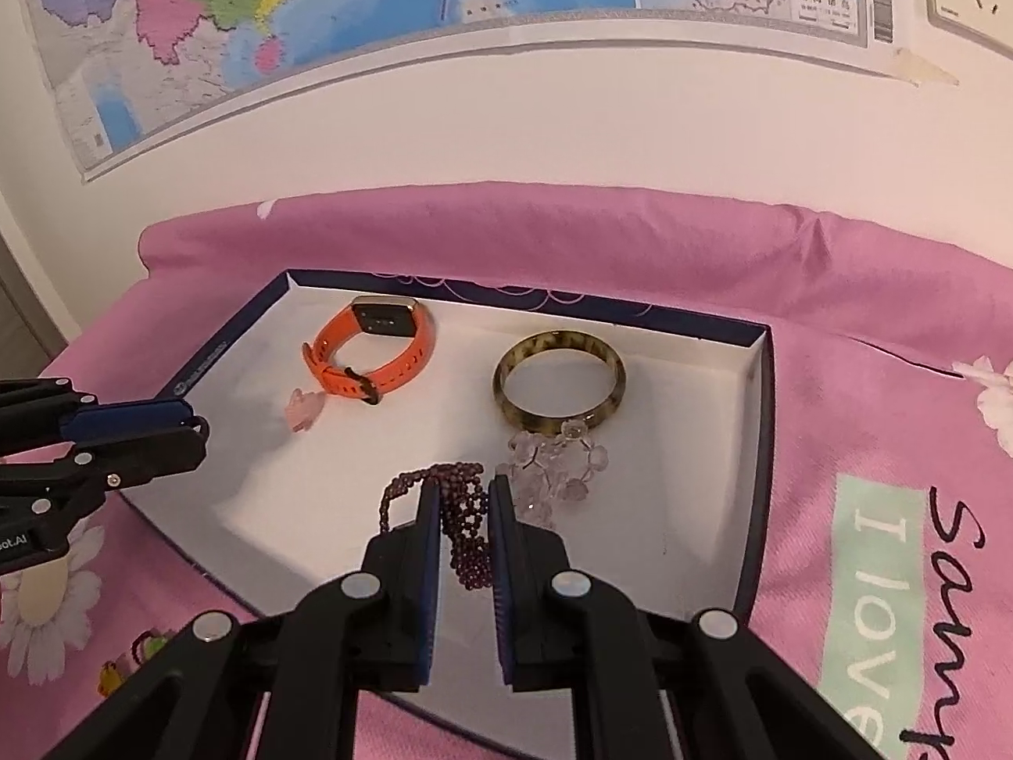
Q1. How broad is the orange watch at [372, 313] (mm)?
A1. Around 69 mm.

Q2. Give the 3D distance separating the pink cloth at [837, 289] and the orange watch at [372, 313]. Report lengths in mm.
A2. Around 283 mm.

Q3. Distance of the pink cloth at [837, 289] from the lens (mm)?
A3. Around 220 mm.

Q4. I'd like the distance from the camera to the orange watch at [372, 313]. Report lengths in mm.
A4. Around 270 mm.

